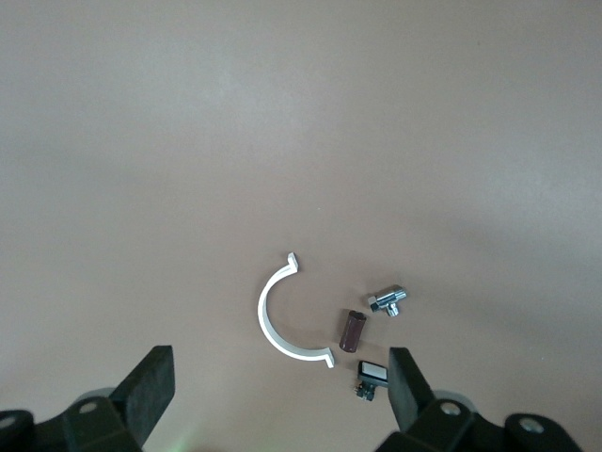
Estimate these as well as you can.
**Question:** I'd like to know the distance between pixel [367, 349] and pixel [355, 58]. [meters]
**Answer:** 0.453 metres.

**Question:** How far from the camera would you say pixel [453, 160] is in meters?
**Answer:** 0.533 metres.

**Question:** Is there a white curved clip in this image?
**Answer:** Yes.

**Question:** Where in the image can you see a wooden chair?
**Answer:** Not in frame.

